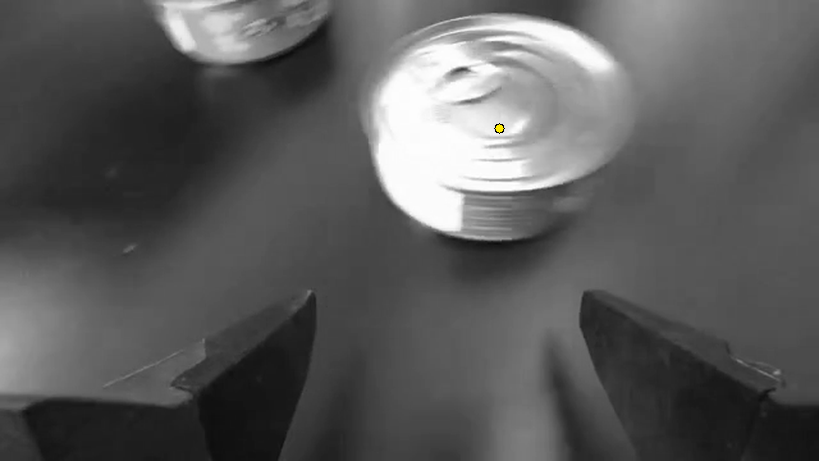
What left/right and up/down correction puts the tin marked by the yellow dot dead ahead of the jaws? right by 0.6in; up by 1.7in
